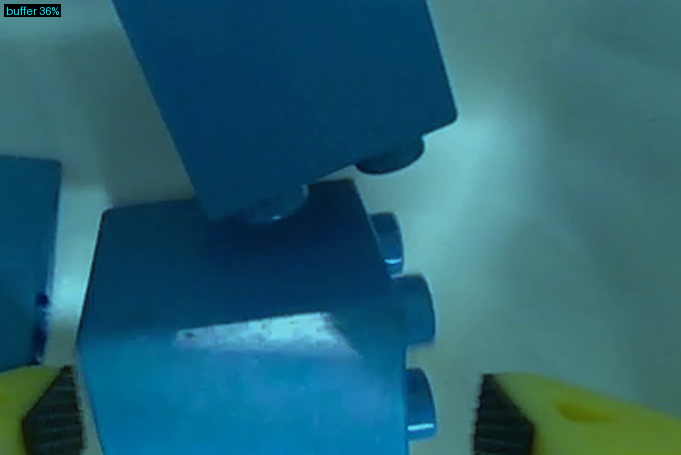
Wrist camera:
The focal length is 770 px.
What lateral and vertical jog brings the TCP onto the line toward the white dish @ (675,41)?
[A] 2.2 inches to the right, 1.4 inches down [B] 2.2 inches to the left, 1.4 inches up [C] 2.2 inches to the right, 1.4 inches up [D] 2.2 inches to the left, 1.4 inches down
C
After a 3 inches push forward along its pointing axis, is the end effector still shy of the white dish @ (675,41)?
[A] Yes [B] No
B
